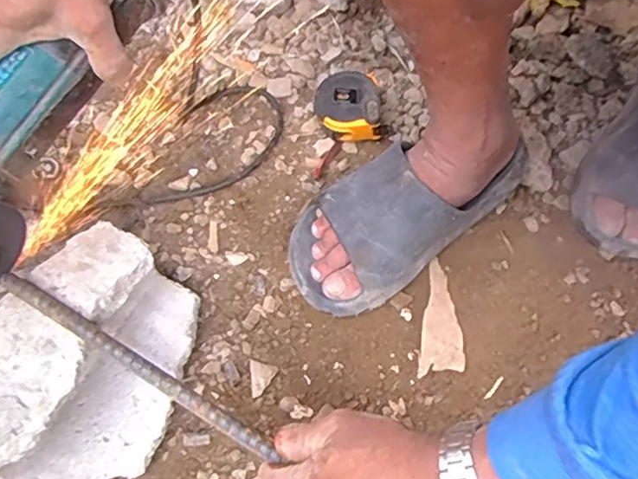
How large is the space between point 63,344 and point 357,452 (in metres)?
0.221

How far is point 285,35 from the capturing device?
0.676m

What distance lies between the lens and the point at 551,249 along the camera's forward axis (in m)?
0.556

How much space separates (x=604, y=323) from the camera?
1.704 feet

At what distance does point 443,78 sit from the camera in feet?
1.324

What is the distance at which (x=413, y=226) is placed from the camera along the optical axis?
48.8 centimetres

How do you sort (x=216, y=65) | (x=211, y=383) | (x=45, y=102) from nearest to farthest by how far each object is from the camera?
(x=45, y=102)
(x=211, y=383)
(x=216, y=65)

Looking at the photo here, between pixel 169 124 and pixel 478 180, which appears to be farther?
pixel 169 124

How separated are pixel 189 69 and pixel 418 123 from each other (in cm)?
27.2

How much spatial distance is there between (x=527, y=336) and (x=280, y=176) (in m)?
0.285

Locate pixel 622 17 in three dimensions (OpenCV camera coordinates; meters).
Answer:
(0.374, -0.273, 0.694)

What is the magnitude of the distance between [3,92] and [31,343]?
175 mm

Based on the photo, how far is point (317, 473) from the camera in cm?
33.3

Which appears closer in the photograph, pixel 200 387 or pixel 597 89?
pixel 200 387

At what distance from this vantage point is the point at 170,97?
0.625m

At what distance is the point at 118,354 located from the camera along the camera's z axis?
1.267ft

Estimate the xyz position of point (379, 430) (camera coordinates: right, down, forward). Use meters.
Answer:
(0.036, 0.115, 0.342)

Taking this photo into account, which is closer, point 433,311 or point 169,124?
point 433,311

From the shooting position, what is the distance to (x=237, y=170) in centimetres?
58.9

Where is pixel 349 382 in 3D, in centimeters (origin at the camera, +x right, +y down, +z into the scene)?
(2.6, 12.4, 49.1)

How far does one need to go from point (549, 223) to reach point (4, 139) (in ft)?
1.600

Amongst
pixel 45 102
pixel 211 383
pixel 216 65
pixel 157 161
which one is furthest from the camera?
pixel 216 65

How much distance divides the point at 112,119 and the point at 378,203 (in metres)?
0.320
